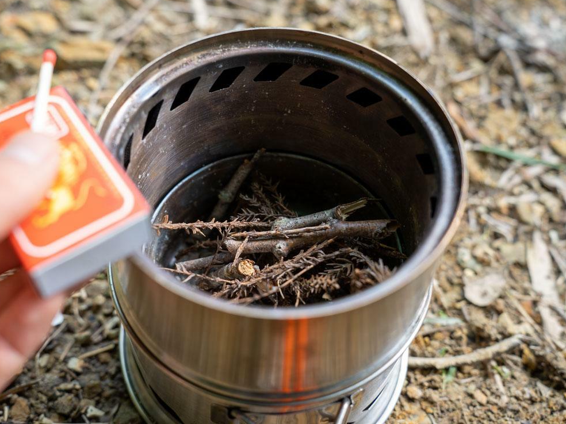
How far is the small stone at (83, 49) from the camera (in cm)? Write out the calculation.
Edges: (51, 46), (114, 48)
Actual size: about 3.0 cm
Size in pixels = sqrt((114 - 51)^2 + (48 - 46)^2) = 63 px
Focal length: about 1140 px
Depth = focal length * actual size / size in pixels = 1140 * 3.0 / 63 = 54.3 cm
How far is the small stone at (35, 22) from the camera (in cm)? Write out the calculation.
Edges: (16, 22), (59, 24)
Actual size: about 2.1 cm
Size in pixels = sqrt((59 - 16)^2 + (24 - 22)^2) = 43 px
Depth = focal length * actual size / size in pixels = 1140 * 2.1 / 43 = 55.7 cm
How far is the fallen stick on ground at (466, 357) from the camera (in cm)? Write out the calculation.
Edges: (408, 366), (521, 343)
Actual size: about 4.5 cm
Size in pixels = sqrt((521 - 408)^2 + (366 - 343)^2) = 115 px
Depth = focal length * actual size / size in pixels = 1140 * 4.5 / 115 = 44.6 cm
